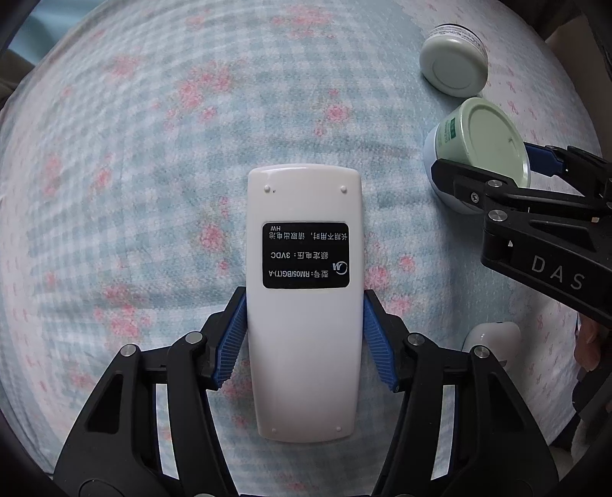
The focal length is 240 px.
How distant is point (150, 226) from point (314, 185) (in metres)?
0.096

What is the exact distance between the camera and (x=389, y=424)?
117 millimetres

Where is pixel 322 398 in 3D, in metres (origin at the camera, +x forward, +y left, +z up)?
(0.099, -0.008, -0.084)

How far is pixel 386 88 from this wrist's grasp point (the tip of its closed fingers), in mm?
144

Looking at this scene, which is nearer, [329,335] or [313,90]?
[329,335]

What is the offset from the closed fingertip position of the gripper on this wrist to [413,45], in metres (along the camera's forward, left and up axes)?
(0.007, -0.092, 0.198)

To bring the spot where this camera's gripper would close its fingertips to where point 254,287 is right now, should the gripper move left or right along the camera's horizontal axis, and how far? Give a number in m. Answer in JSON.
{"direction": "left", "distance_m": 0.023}

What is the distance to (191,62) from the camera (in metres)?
0.125

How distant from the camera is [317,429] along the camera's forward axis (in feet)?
0.319

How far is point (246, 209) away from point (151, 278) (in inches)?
2.82

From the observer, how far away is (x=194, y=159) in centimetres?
12.0

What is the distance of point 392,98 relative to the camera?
0.130 meters

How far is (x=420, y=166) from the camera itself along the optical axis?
0.425 feet

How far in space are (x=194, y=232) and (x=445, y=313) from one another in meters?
0.157

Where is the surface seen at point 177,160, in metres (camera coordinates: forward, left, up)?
(0.119, 0.076, 0.043)

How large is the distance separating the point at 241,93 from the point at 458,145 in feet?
0.426

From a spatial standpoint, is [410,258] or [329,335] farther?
[410,258]

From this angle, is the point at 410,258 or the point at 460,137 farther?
the point at 410,258

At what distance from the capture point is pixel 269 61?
127mm

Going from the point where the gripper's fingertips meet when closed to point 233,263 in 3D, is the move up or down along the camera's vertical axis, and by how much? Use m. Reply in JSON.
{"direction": "up", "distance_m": 0.020}

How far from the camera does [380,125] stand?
0.129 meters

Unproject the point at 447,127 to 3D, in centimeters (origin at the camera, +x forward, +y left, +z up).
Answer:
(10.5, -7.9, 6.0)

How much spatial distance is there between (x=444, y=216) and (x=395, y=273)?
4.9 cm

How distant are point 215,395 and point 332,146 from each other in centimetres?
16.4

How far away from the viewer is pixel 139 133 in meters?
0.119
